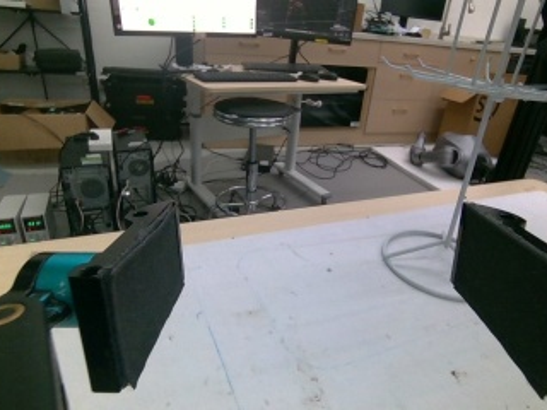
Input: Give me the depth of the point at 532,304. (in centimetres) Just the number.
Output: 7.3
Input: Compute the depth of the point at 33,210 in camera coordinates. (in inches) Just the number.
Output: 56.0
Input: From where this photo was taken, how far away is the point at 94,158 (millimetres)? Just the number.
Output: 1417
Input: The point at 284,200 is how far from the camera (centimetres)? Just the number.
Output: 204.4
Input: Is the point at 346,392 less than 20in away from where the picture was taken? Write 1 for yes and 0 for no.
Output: 1
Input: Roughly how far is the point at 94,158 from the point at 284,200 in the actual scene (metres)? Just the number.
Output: 0.984
